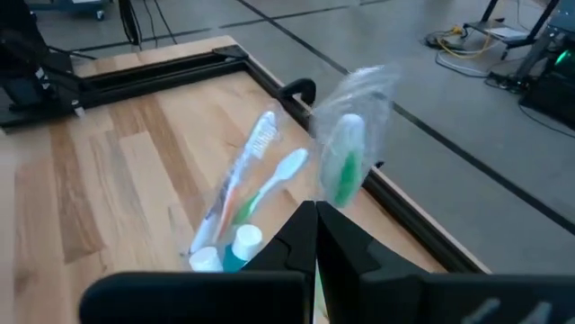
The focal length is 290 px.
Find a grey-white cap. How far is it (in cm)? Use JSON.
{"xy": [246, 244], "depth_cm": 23.7}
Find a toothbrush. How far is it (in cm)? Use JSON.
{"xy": [292, 162], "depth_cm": 21.6}
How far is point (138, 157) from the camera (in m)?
0.427
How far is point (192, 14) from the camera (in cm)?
315.1
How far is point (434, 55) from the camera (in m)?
2.845
